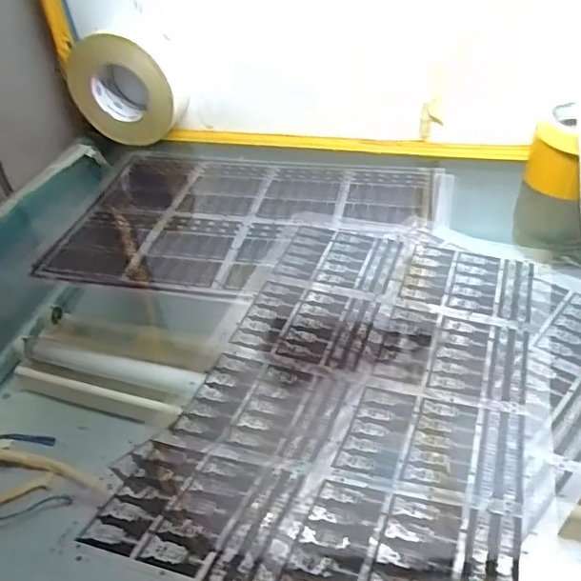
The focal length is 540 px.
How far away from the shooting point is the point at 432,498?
0.296 m

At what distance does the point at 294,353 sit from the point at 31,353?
0.343 metres

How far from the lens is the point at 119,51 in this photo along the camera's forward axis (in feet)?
2.210

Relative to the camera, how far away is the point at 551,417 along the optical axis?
0.355 m

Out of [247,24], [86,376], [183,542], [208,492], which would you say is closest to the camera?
[183,542]

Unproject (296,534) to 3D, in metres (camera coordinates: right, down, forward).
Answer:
(0.003, 0.129, 0.282)

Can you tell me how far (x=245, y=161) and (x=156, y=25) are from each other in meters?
0.201

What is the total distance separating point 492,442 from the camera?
335mm

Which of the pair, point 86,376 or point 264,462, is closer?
point 264,462

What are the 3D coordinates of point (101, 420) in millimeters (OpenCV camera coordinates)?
(-226, 155, 641)

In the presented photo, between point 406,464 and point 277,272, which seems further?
point 277,272

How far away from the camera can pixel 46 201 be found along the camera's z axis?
2.282 feet

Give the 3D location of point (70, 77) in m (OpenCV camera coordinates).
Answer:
(-0.285, -0.276, 0.697)

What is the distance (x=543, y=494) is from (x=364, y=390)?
0.445ft

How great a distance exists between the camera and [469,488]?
11.83 inches

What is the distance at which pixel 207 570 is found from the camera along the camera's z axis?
0.885ft

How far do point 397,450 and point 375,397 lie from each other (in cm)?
5.4

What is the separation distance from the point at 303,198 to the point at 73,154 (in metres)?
0.337

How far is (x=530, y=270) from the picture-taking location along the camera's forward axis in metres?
0.487

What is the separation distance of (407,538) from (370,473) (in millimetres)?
51

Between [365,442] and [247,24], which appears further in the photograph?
[247,24]

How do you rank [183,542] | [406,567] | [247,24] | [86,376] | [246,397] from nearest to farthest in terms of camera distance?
1. [406,567]
2. [183,542]
3. [246,397]
4. [86,376]
5. [247,24]

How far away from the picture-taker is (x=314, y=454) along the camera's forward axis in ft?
1.113
